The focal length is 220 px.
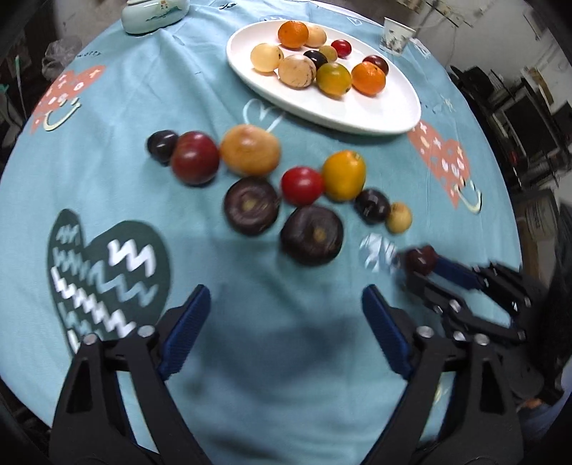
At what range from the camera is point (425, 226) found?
198mm

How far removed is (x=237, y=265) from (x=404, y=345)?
0.114m

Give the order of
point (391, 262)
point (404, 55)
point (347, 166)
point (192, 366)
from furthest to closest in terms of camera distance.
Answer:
point (404, 55) > point (391, 262) > point (347, 166) > point (192, 366)

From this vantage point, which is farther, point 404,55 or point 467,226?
point 404,55

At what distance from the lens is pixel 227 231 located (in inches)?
6.00

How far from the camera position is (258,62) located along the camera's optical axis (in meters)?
0.185

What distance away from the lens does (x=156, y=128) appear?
163 millimetres

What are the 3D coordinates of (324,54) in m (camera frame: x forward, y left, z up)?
(0.226, -0.052, 0.233)

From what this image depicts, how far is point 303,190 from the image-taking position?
0.153 metres

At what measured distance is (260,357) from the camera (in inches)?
5.15

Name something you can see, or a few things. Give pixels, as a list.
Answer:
- dingy grey wall (464,39)

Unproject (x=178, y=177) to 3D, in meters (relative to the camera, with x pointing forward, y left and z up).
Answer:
(0.141, 0.076, 0.035)

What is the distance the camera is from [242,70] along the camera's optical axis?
6.38 inches

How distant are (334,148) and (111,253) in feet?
0.682

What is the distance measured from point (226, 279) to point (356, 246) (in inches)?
4.11

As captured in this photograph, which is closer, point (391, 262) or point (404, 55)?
point (391, 262)

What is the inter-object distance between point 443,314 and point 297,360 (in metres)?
0.105

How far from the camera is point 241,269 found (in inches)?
5.78
